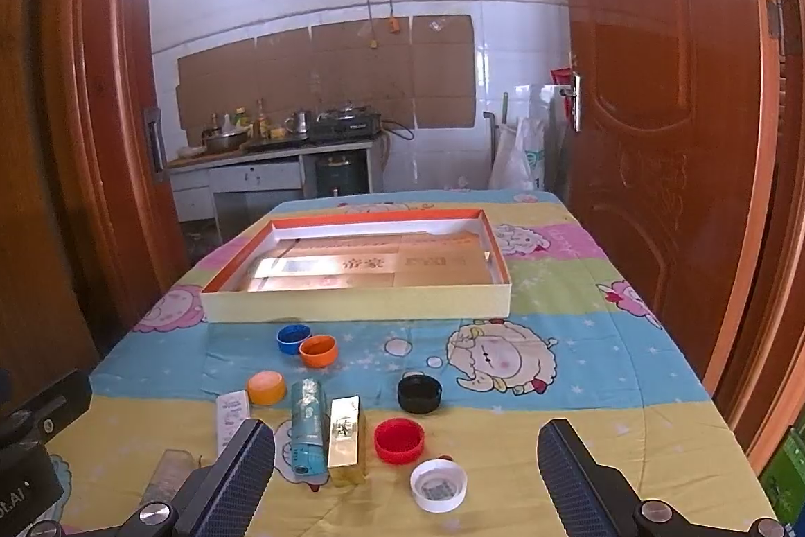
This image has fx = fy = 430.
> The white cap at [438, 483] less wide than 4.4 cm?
Yes
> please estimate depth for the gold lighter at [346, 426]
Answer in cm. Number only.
24.7
